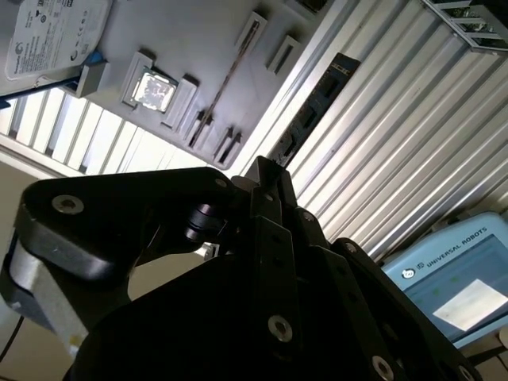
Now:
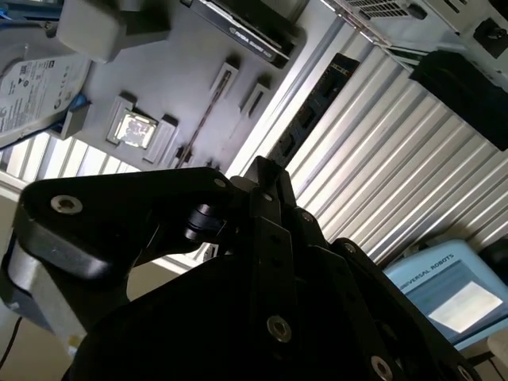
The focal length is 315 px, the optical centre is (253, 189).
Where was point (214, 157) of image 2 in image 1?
[236, 123]
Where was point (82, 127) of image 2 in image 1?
[97, 88]
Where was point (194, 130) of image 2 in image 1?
[217, 91]
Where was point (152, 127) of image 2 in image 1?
[172, 88]
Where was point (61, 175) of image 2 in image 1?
[75, 139]
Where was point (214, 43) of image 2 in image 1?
out of view
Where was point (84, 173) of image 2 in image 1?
[98, 141]
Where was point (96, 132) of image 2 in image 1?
[112, 94]
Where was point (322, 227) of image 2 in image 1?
[347, 200]
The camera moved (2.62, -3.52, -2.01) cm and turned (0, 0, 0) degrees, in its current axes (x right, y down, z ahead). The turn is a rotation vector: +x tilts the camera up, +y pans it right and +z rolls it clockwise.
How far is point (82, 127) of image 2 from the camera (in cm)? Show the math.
Same point in image 1: (97, 88)
Lens distortion: small
With the camera's turn undone = (97, 88) rotated by (0, 0, 0) degrees = (97, 88)
Shift in y = 88 - 127 = -39 px
Pixels from centre = 88 - 189 = -101 px
Depth = (focal length · move down - pixels from centre · move ahead) / shift = (315 · (-3.52) - (-101) · (-2.01)) / (-39) = (-1108.8 - 203.01) / (-39) = -1311.81 / (-39) = 33.6 cm
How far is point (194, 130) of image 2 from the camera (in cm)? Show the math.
Same point in image 1: (217, 91)
Lens distortion: small
With the camera's turn undone = (217, 91) rotated by (0, 0, 0) degrees = (217, 91)
Shift in y = 91 - 130 = -39 px
Pixels from centre = 91 - 189 = -98 px
Depth = (focal length · move down - pixels from centre · move ahead) / shift = (315 · (-3.52) - (-98) · (-2.01)) / (-39) = (-1108.8 - 196.98) / (-39) = -1305.78 / (-39) = 33.5 cm
